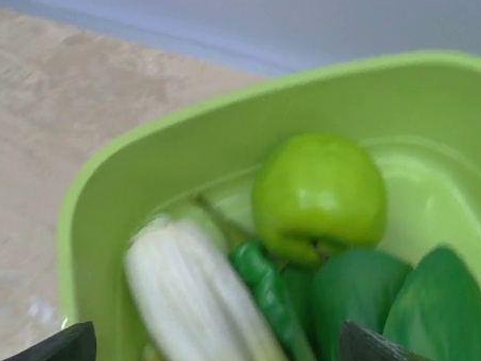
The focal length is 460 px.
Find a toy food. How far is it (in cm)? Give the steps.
Pixel: (318, 194)
Endpoints: (252, 217), (381, 175)
Size in pixels = sqrt((381 - 252)**2 + (217 - 175)**2) = 136 px
True size ~ 7.4 cm
Depth = focal length * true size / size in pixels = 460 * 7.4 / 136 = 25.0 cm
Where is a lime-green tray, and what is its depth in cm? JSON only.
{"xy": [88, 276], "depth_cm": 24.2}
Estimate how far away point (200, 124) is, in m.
0.265
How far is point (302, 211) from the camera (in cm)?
24.0
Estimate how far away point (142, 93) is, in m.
0.364
